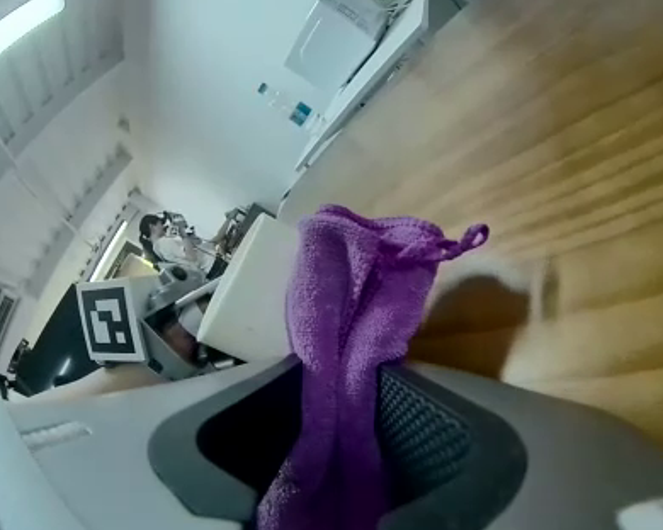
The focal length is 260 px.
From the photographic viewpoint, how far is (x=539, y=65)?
0.112 meters

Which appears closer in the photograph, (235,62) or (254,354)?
(254,354)

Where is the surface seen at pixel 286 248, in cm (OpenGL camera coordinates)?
(-2.2, 0.8, -12.5)

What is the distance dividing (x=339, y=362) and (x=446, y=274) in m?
0.075

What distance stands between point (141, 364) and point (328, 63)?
3.393 ft

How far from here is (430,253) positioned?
99mm

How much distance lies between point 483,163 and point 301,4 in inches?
75.76

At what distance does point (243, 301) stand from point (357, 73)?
97.1cm

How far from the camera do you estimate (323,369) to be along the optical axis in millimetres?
98

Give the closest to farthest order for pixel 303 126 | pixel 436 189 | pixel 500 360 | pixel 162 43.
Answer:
pixel 500 360 → pixel 436 189 → pixel 303 126 → pixel 162 43

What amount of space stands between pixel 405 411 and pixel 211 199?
4231 mm

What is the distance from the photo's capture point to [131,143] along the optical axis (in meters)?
2.973

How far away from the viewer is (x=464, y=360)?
0.103m

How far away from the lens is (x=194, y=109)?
2.193m

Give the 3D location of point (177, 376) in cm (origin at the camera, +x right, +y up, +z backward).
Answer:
(-12.7, -9.4, -19.1)

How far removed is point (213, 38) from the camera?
1479 millimetres

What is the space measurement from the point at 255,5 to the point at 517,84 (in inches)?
81.29

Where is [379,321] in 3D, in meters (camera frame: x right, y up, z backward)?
(0.019, -0.023, -0.100)

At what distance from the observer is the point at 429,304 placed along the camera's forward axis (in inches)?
5.28

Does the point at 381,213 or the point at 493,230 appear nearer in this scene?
the point at 493,230

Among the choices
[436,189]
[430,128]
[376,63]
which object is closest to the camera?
[436,189]

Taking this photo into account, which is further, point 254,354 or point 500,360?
point 254,354

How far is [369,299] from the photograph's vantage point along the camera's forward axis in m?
0.103
